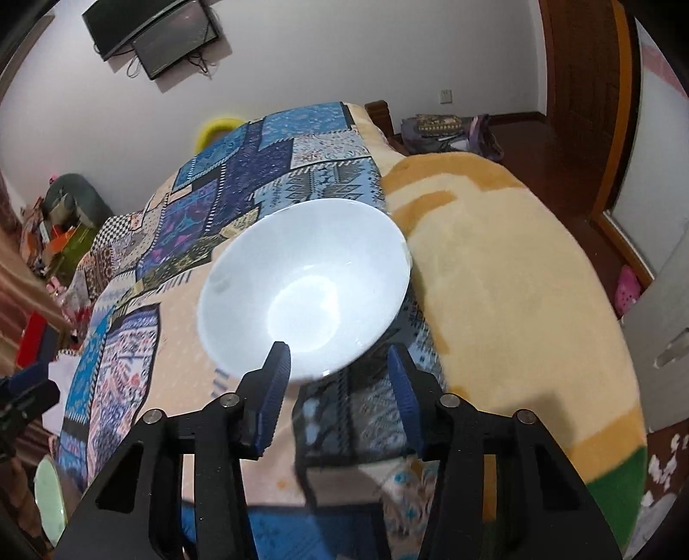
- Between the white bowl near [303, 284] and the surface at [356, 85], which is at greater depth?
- The surface at [356, 85].
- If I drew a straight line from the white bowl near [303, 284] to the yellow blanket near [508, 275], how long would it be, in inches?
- 5.9 inches.
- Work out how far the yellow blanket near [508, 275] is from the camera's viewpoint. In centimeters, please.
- 13.3 centimeters.
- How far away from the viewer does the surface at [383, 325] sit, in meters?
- 0.130 meters.
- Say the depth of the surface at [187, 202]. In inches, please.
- 21.3 inches.
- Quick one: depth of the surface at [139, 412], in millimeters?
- 172 millimeters.
